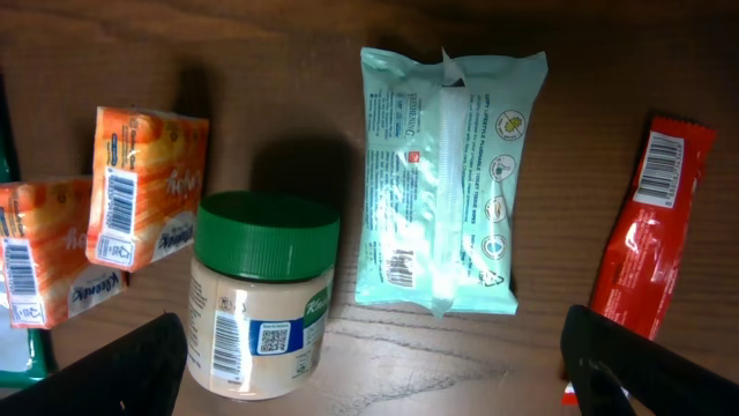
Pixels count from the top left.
If the camera photo were rotated 180 degrees, which side of the green-lidded jar would the teal pack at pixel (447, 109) appear on: left or right? Answer: Left.
After turning this image a quarter turn clockwise, is the teal pack below or above the green-lidded jar? Answer: Below.
When handing tools across in bottom-to-top image order, which of the green-lidded jar or the teal pack passes over first? Answer: The green-lidded jar.
